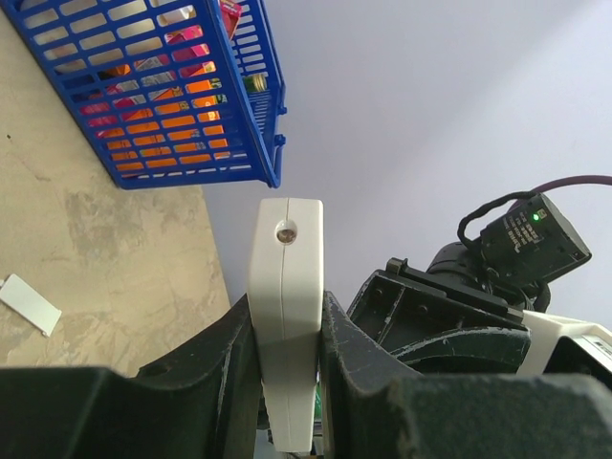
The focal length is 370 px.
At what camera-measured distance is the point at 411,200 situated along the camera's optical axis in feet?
2.516

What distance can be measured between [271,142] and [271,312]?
458 millimetres

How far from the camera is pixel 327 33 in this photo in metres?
0.732

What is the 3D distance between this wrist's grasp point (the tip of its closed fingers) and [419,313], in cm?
12.1

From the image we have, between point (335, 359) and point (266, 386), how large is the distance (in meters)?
0.064

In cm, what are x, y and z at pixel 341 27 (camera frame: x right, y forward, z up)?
(5.8, 72.7, 40.4)

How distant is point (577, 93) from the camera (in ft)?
2.307

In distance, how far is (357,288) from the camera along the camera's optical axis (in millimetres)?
806

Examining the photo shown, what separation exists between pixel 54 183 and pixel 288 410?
0.355m

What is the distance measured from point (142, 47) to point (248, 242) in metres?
0.496

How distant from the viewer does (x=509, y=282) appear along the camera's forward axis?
284 millimetres

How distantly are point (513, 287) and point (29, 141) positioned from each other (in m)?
0.449

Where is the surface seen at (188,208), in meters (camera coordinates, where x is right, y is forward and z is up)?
(-0.225, 0.680, 0.043)

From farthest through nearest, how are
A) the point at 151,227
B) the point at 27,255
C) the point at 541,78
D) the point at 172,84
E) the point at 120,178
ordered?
the point at 541,78 → the point at 151,227 → the point at 120,178 → the point at 172,84 → the point at 27,255

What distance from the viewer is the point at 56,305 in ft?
1.136

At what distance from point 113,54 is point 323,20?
1.598ft

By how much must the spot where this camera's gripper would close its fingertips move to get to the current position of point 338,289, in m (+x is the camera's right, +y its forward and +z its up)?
(0.067, 0.664, -0.099)

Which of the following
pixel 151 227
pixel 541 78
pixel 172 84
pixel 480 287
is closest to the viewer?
pixel 480 287

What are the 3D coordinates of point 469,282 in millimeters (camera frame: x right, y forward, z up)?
(118, 279, -38)

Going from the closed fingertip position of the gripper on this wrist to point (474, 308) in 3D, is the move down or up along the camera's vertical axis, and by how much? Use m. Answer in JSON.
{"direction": "down", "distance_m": 0.024}

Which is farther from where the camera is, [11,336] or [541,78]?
[541,78]

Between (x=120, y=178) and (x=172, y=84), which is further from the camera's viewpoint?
(x=120, y=178)

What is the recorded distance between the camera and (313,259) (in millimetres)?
99

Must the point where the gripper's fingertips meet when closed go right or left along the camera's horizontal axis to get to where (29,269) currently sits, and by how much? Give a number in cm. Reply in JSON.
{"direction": "left", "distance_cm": 24.1}

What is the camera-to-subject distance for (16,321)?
0.996 feet

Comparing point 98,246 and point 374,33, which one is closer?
point 98,246

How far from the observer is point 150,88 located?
0.384 metres
